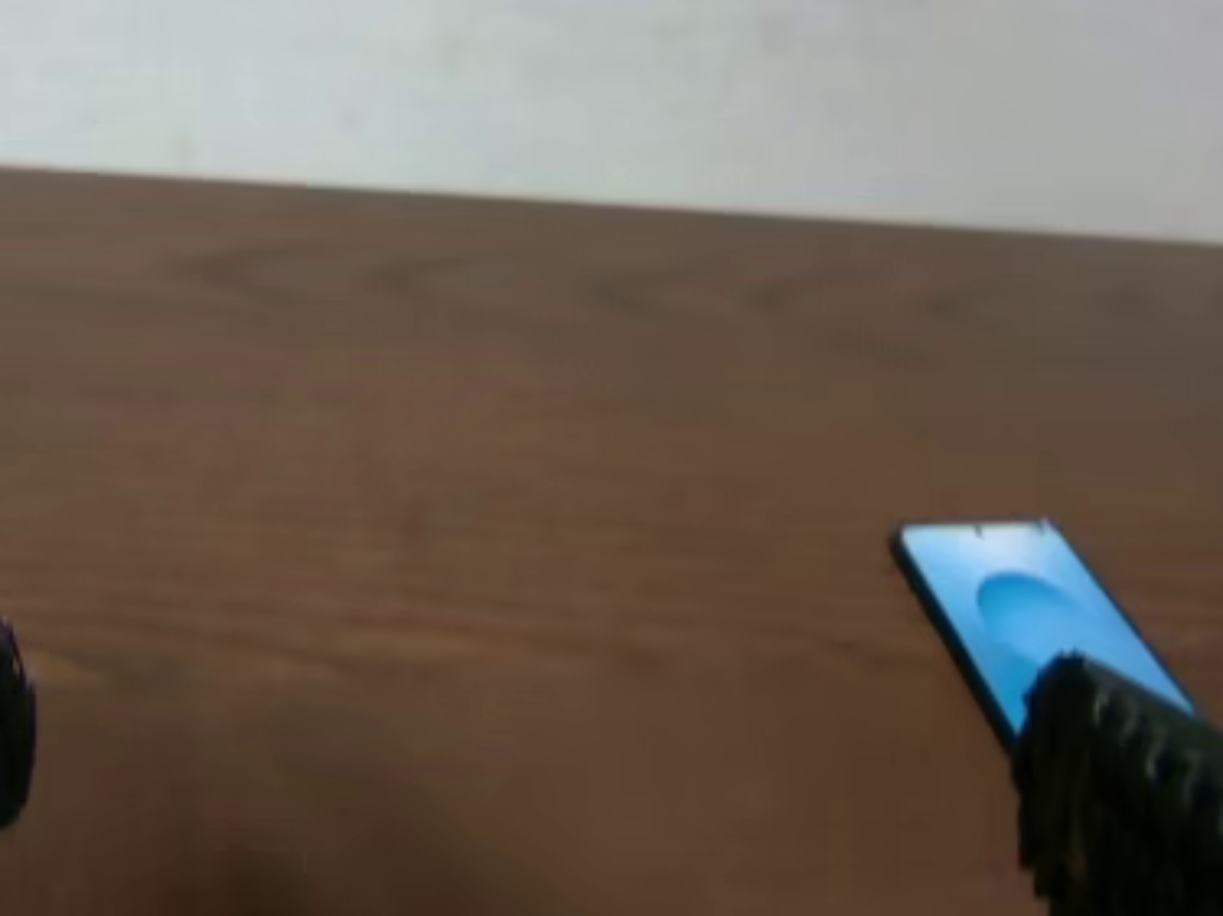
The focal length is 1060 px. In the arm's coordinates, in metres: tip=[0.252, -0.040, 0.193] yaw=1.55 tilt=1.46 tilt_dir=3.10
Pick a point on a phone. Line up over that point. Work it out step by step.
Phone: pixel (1019, 604)
Where the gripper would land: below the image
Offset right in the image: about 0.213 m
Offset up in the image: about 0.213 m
Image right, in the arm's axes = (cos(yaw), sin(yaw)) = (cos(1.55), sin(1.55)) = (0.021, 1.000)
Image up, in the arm's axes = (-sin(yaw), cos(yaw)) = (-1.000, 0.021)
Move = offset right * image right + offset up * image up = 0.213 * (0.021, 1.000) + 0.213 * (-1.000, 0.021) = (-0.209, 0.217) m
New position = tip + move = (0.252, -0.040) + (-0.209, 0.217) = (0.043, 0.177) m
Distance to move = sqrt((-0.209)^2 + 0.217^2) = 0.301 m
Lined up before the move (within 0.02 m)? 0.301 >= 0.02, so no
